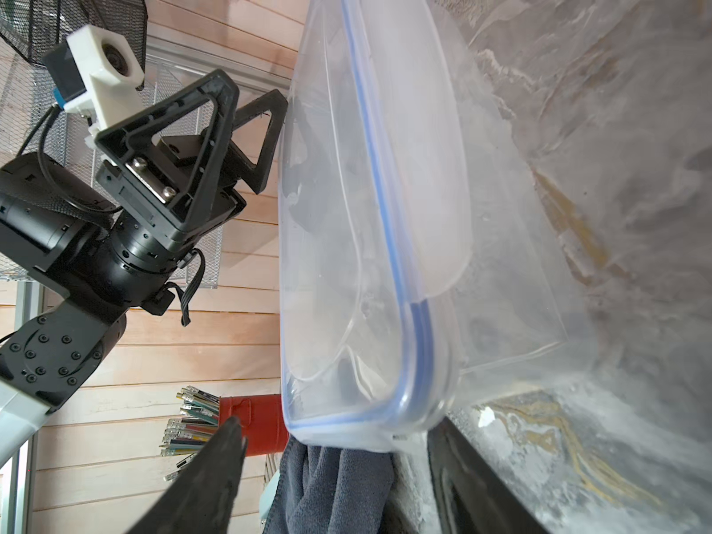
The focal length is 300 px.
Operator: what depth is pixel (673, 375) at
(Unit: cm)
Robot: 9.7
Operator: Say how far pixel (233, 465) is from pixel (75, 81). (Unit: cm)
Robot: 21.6
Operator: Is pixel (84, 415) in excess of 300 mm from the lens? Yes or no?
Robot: yes
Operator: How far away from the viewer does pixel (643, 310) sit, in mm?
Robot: 105
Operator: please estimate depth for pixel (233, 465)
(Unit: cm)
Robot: 8.3
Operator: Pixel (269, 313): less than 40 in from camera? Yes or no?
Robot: yes
